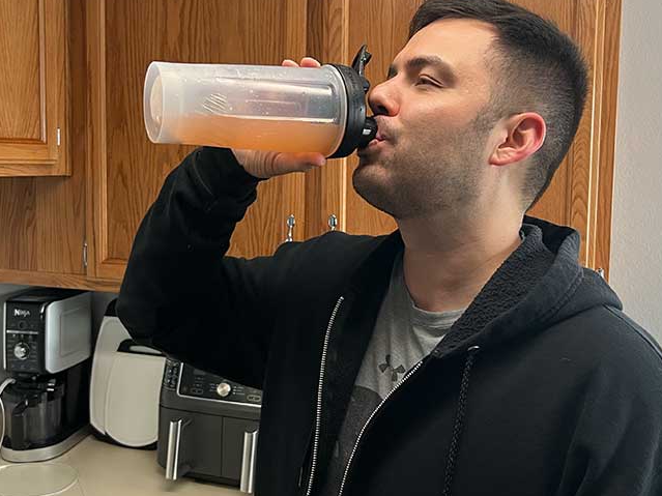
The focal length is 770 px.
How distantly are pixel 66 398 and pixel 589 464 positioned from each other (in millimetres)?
1649

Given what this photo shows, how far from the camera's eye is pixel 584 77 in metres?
1.10

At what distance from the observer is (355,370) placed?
3.41 feet

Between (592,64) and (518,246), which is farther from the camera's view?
(592,64)

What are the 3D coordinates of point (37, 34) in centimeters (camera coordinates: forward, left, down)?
(179, 68, -50)

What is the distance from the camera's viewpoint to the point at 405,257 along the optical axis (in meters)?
1.10

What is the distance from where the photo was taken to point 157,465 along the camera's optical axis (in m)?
2.00

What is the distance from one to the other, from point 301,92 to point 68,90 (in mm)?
1133

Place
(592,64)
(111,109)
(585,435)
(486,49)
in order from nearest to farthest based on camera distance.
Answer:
(585,435), (486,49), (592,64), (111,109)

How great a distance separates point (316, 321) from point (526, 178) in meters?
0.36

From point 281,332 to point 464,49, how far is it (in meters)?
0.49

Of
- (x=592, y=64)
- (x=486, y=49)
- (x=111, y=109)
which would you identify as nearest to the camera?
(x=486, y=49)

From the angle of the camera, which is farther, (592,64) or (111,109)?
(111,109)

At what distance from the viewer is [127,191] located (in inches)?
72.8

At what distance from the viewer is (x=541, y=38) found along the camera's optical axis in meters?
1.02

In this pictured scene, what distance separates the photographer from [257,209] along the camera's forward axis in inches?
69.3

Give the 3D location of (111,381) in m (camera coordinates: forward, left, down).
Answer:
(2.10, 0.60, 0.36)

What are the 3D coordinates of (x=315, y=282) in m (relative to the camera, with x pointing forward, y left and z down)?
(1.17, 0.02, 0.05)

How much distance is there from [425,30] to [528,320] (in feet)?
1.39

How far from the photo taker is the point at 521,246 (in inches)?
38.8

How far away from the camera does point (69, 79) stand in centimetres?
187

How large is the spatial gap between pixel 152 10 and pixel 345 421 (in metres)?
1.17

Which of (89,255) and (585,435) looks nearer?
(585,435)
